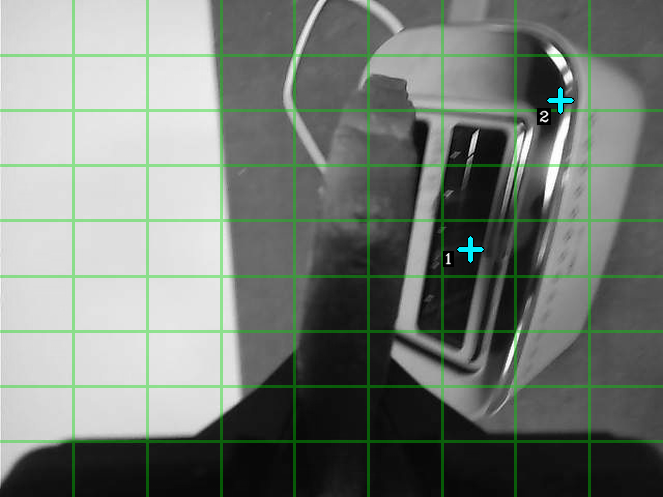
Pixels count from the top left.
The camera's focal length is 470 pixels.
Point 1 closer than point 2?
No
